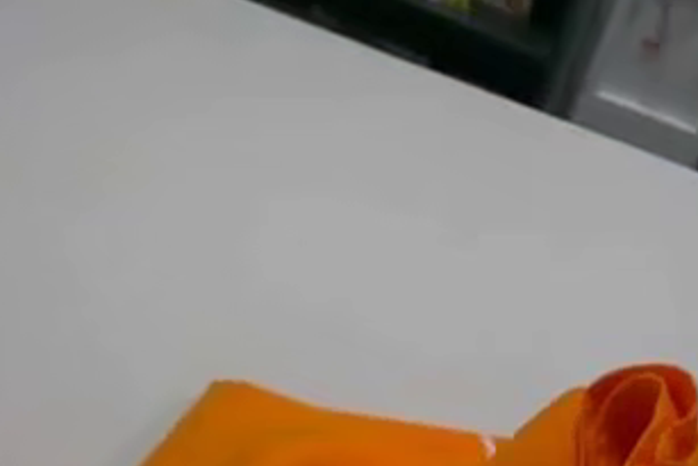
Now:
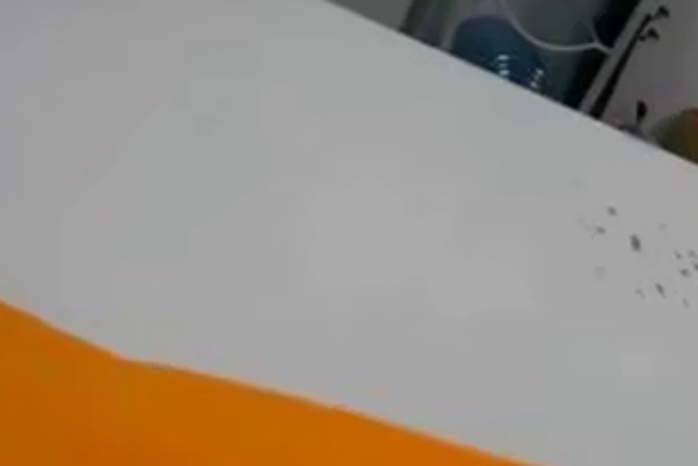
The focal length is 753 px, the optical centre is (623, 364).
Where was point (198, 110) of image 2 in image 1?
out of view
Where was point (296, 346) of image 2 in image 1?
out of view
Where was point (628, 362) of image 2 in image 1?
out of view
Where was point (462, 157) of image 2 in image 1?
out of view
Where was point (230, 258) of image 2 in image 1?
out of view
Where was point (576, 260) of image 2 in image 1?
out of view
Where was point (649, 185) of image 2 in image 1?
out of view
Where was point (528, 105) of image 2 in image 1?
out of view
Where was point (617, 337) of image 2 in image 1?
out of view
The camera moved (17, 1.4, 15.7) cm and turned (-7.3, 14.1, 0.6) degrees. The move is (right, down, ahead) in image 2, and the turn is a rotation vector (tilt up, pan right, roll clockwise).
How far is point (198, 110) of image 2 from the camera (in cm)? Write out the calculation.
In image 1: out of view, so can't triangulate
Estimated depth ≈ 36.7 cm
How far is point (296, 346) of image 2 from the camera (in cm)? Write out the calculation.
In image 1: out of view, so can't triangulate
Estimated depth ≈ 30.9 cm
